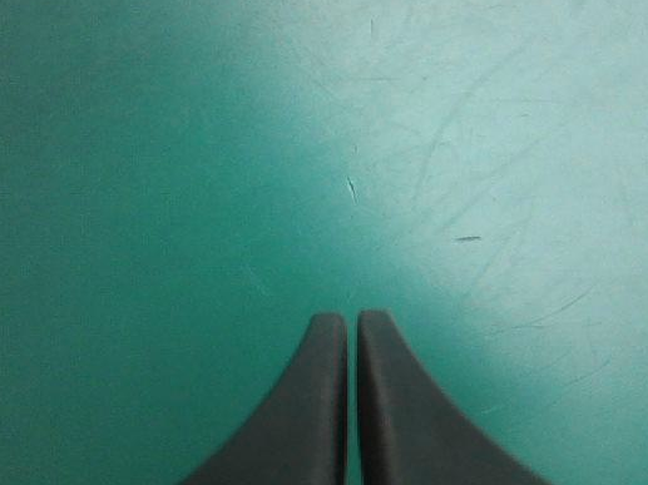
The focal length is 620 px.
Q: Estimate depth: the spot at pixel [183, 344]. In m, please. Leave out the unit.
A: 0.260
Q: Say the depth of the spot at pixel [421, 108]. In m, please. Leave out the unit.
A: 0.252
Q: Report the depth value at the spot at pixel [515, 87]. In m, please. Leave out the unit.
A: 0.245
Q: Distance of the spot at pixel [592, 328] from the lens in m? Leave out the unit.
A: 0.232
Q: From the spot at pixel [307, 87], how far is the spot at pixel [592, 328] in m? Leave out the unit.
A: 0.149
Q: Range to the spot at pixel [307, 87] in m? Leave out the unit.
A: 0.262
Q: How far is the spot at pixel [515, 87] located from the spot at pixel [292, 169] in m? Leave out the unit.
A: 0.097
